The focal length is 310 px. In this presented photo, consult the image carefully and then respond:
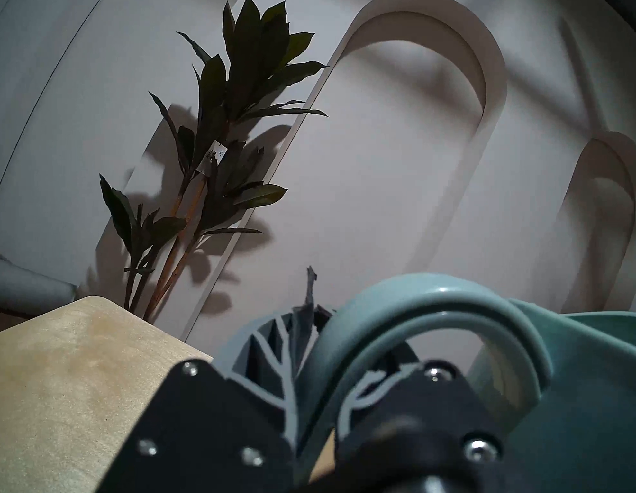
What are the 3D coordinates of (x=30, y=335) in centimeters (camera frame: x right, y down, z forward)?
(-24.1, 7.9, 22.7)

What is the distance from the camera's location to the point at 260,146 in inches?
49.29

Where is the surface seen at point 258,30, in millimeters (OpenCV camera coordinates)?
(-190, -679, 896)

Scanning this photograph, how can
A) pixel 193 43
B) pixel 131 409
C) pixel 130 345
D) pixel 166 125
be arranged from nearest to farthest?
1. pixel 131 409
2. pixel 130 345
3. pixel 193 43
4. pixel 166 125

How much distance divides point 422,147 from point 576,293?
1.27 metres

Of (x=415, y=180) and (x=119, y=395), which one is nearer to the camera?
(x=119, y=395)

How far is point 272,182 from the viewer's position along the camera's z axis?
4.831 ft

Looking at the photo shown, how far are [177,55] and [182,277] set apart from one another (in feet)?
3.50

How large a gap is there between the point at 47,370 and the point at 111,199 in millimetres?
948

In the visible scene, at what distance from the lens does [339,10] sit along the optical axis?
1.23 metres

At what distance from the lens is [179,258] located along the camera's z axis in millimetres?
1243

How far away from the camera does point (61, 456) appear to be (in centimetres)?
15.6

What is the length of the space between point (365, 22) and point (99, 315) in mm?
1696

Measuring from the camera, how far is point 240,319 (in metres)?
1.52

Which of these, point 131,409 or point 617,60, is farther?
point 617,60

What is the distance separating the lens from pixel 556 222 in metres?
1.59

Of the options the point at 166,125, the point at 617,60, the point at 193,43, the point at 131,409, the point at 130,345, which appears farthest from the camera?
the point at 617,60

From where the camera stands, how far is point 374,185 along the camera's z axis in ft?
4.93

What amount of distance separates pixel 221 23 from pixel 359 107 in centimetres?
80.9

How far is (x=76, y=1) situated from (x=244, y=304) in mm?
1757

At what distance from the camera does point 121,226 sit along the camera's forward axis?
3.291 feet

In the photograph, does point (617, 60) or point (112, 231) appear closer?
point (112, 231)

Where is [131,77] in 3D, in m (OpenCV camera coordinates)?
(-0.922, -0.814, 1.369)
